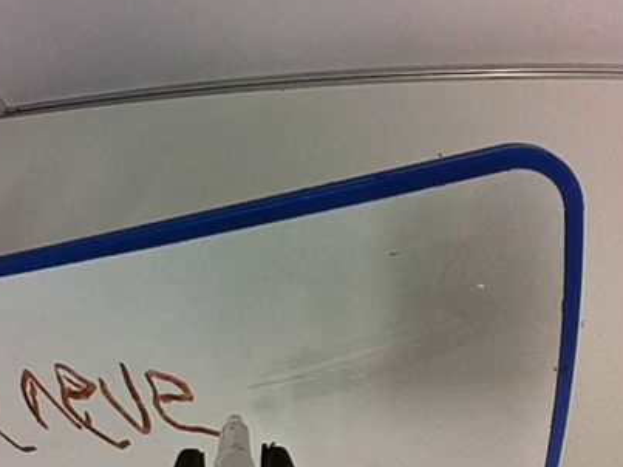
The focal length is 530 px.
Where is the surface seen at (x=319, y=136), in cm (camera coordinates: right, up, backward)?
(0.8, 8.8, -48.3)

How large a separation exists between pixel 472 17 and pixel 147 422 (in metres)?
0.456

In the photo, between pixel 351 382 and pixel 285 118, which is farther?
pixel 285 118

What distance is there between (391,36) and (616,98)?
9.03 inches

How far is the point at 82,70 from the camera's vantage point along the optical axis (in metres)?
0.634

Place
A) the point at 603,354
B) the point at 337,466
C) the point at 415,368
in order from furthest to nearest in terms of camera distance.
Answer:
the point at 603,354 > the point at 337,466 > the point at 415,368

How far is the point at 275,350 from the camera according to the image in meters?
0.160

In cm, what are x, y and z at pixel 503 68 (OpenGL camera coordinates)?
(19.2, 15.8, -48.7)

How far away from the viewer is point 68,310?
154 millimetres

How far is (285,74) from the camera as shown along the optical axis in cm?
57.3

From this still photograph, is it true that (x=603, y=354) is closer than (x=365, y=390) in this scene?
No

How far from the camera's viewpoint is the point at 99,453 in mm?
189

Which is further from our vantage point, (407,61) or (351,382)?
(407,61)

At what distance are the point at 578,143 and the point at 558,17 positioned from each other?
136 millimetres

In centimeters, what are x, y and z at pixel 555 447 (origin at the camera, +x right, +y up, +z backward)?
(9.8, -8.4, -18.6)

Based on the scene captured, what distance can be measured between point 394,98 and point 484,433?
0.370 metres

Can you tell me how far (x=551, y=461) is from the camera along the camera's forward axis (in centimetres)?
19.1

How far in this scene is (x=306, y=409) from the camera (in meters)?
0.173

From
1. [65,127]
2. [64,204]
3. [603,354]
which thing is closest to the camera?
[603,354]

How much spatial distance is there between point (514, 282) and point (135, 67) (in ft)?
1.920

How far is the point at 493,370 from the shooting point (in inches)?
6.53

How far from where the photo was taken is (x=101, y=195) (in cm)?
50.7

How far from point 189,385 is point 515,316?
0.106m
